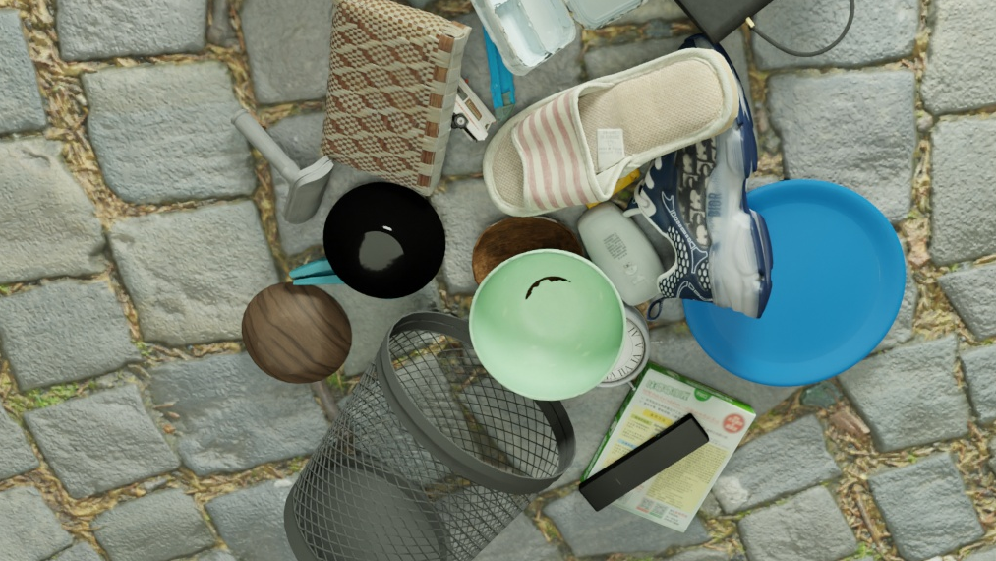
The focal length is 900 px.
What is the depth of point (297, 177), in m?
0.860
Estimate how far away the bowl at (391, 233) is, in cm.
88.8
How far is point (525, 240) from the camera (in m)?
0.913
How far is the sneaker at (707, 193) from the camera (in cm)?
85.7
